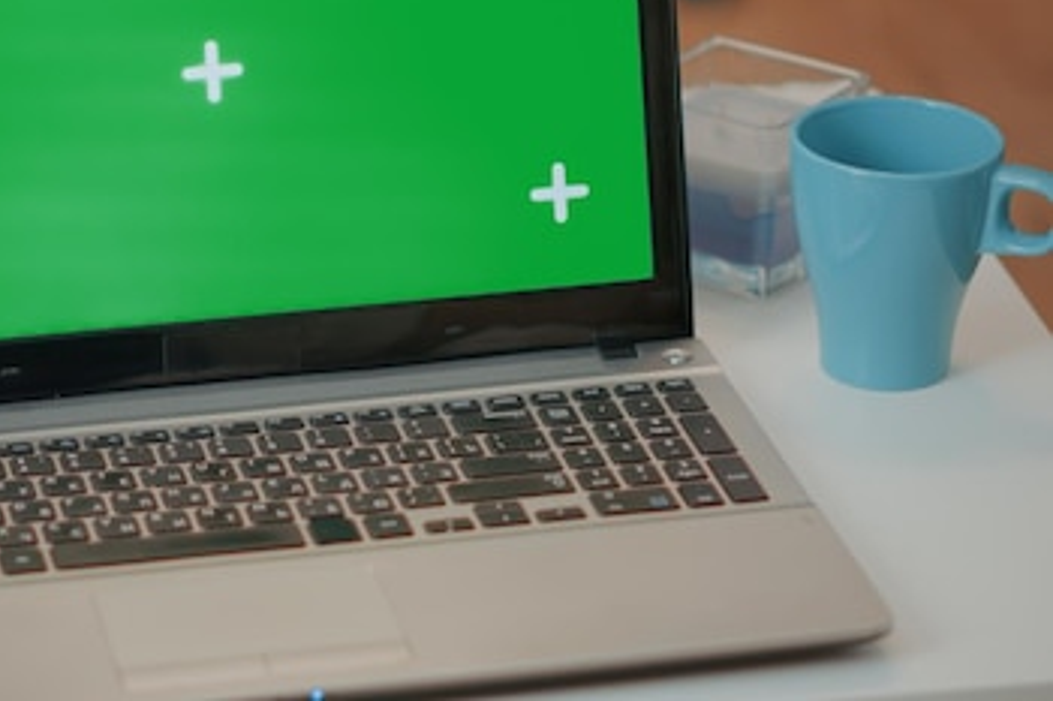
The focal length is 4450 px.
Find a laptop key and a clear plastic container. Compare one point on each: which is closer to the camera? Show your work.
Laptop key: at (179, 546), depth ≈ 164.2 cm
Clear plastic container: at (747, 157), depth ≈ 184.1 cm
Comparison: 164.2 < 184.1
Answer: laptop key
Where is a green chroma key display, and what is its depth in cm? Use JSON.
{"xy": [206, 70], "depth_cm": 175.5}
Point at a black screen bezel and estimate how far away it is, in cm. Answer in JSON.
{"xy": [233, 335], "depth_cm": 175.3}
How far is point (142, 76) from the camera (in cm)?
175.2
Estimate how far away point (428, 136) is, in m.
1.769
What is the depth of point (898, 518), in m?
1.675
